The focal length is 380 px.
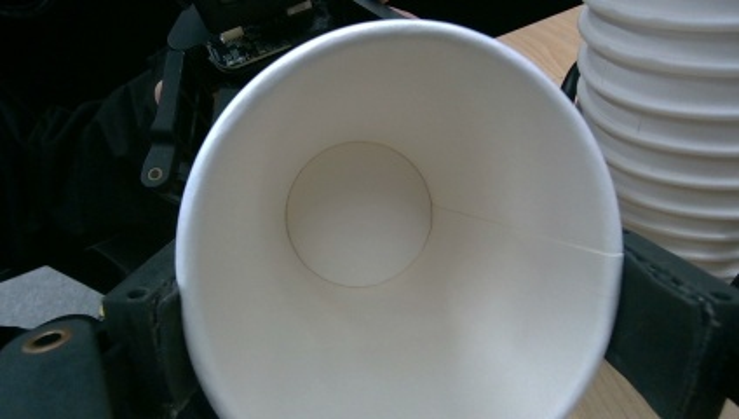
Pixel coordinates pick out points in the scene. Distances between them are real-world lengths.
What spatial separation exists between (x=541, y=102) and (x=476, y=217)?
4.0 cm

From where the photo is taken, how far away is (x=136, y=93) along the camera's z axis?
278 millimetres

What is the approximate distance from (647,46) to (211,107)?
0.15 metres

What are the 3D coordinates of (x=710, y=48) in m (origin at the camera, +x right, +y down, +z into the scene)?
(0.086, -0.040, 0.095)

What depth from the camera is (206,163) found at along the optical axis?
60mm

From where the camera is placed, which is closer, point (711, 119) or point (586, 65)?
point (711, 119)

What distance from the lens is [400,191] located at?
4.77 inches

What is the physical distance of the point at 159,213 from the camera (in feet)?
1.20

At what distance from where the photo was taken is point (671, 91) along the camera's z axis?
0.11 m

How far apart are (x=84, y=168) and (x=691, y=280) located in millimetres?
404

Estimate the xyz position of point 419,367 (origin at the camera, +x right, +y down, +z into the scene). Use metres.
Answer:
(0.012, 0.038, 0.090)

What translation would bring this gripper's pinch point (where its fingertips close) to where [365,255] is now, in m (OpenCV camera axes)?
(-0.010, 0.009, 0.012)

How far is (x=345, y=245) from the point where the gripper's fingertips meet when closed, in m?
0.02

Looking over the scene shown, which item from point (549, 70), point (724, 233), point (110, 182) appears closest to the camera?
point (724, 233)

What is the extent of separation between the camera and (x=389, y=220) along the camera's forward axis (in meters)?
0.12

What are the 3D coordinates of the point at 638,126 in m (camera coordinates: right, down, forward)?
(0.087, -0.027, 0.121)

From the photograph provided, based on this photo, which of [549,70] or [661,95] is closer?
[661,95]

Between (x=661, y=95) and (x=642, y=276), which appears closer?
(x=642, y=276)

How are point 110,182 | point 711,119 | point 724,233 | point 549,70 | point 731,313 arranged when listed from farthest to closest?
point 549,70 > point 110,182 > point 724,233 > point 711,119 > point 731,313

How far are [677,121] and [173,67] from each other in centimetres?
17.0

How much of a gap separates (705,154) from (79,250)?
0.48m

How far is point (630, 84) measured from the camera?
0.386 ft

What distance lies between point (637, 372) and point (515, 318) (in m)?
0.02

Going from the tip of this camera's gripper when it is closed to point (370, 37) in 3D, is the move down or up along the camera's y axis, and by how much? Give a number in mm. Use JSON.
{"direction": "up", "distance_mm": 35}

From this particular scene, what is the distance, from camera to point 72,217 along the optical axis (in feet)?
1.14

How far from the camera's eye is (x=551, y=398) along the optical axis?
0.244ft

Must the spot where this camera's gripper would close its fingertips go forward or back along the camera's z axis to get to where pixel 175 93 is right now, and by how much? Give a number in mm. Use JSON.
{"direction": "forward", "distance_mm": 24}
